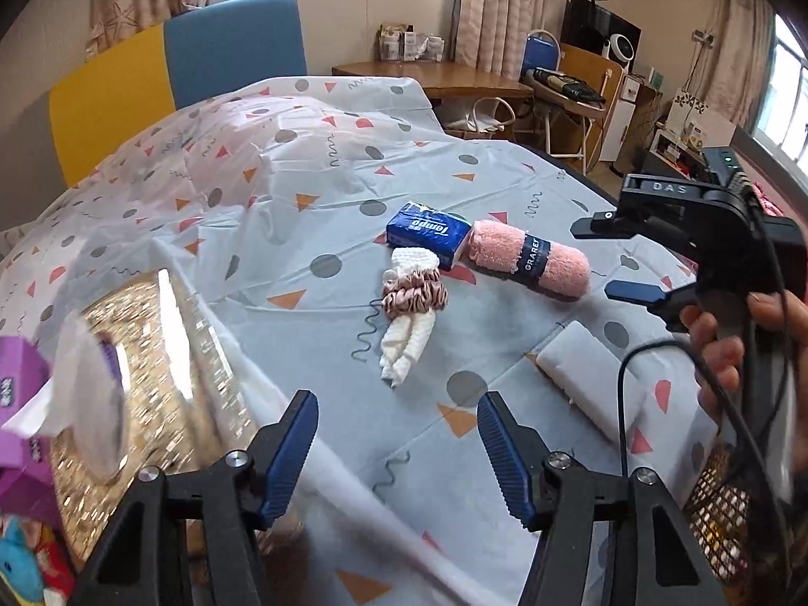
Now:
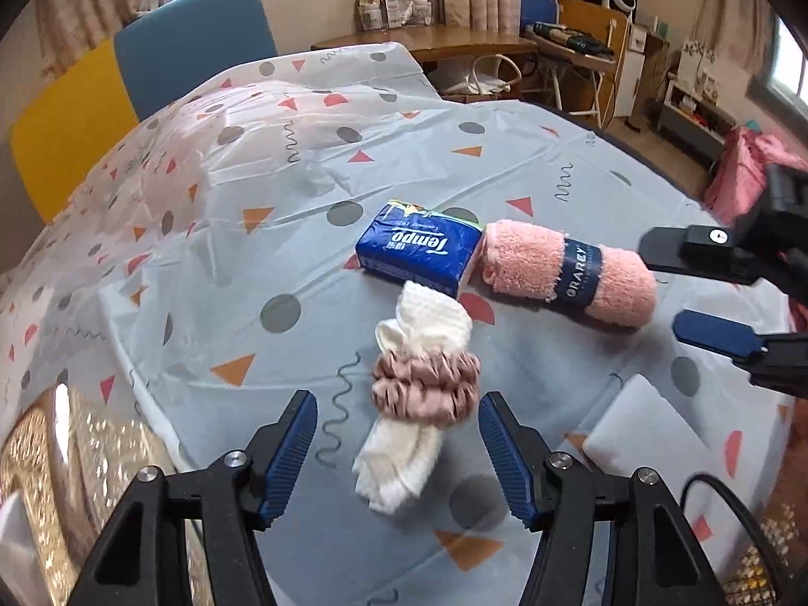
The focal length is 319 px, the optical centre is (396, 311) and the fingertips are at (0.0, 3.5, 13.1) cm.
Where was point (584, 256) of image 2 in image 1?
[537, 244]
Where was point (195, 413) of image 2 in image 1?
[253, 326]
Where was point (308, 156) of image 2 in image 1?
[345, 164]
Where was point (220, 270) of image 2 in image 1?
[276, 233]
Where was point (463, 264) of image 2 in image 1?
[457, 243]
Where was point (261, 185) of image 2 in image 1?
[311, 179]
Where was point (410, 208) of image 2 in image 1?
[423, 207]
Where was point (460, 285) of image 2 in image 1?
[454, 258]
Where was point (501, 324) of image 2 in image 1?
[480, 285]
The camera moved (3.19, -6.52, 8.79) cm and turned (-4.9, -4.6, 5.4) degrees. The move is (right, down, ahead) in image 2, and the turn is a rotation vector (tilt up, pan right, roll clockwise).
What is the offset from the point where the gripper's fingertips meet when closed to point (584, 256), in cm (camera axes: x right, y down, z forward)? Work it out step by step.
In image 1: (537, 244)
Lens distortion: noticeable, but triangulation still works here
Corrected for the turn = (537, 244) rotated by (4.9, 4.6, -5.4) degrees = (564, 196)
Shift in y = 196 - 256 = -60 px
Pixels from centre = 196 - 311 = -115 px
Depth = (focal length * move down - pixels from centre * move ahead) / shift = (319 * (-6.52) - (-115) * 8.79) / (-60) = (-2079.88 - (-1010.85)) / (-60) = -1069.03 / (-60) = 17.8 cm
Right of the camera: about 12.2 cm
Down from the camera: about -3.6 cm
Offset = (right, down, depth) - fingertips = (12.2, -3.6, 17.8) - (0.0, 3.5, 13.1) = (12.2, -7.1, 4.7) cm
Is that point where the fingertips would close? no
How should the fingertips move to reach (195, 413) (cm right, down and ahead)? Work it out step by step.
In image 1: (253, 326)
Lens distortion: too large to triangulate
Depth: about 17.3 cm
Right of the camera: about -13.3 cm
Down from the camera: about 6.8 cm
Offset = (right, down, depth) - fingertips = (-13.3, 6.8, 17.3) - (0.0, 3.5, 13.1) = (-13.3, 3.3, 4.2) cm
Is that point where the fingertips would close? no
